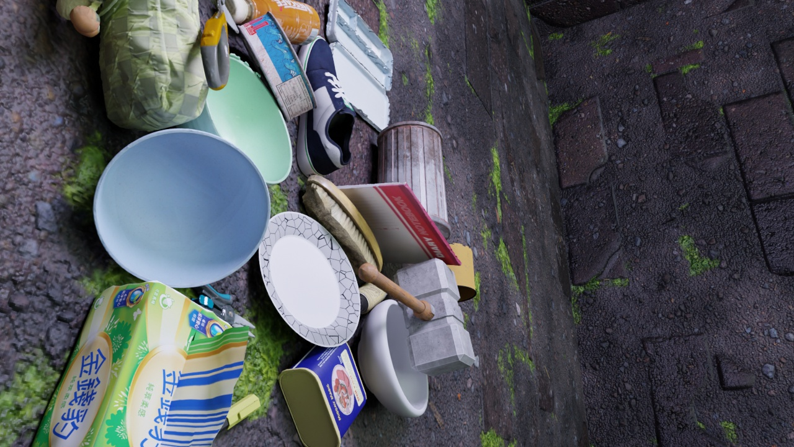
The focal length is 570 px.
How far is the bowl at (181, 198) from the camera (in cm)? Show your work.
Edges: (93, 207), (270, 207)
Physical span: about 16.8 cm
Span in the image = 270 - 93 = 177 px
Distance from the camera = focal length * physical span / span in the image = 570 * 16.8 / 177 = 54.1 cm
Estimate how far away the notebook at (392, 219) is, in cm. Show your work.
Edges: (338, 187), (460, 263)
Physical span: about 22.5 cm
Span in the image = sqrt((460 - 338)^2 + (263 - 187)^2) = 144 px
Distance from the camera = focal length * physical span / span in the image = 570 * 22.5 / 144 = 89.1 cm
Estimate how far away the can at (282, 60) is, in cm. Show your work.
Edges: (255, 18), (304, 113)
Physical span: about 13.4 cm
Span in the image = sqrt((304 - 255)^2 + (113 - 18)^2) = 107 px
Distance from the camera = focal length * physical span / span in the image = 570 * 13.4 / 107 = 71.4 cm
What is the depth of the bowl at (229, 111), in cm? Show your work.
Edges: (206, 97), (292, 159)
Physical span: about 11.7 cm
Span in the image = sqrt((292 - 206)^2 + (159 - 97)^2) = 106 px
Distance from the camera = focal length * physical span / span in the image = 570 * 11.7 / 106 = 62.9 cm
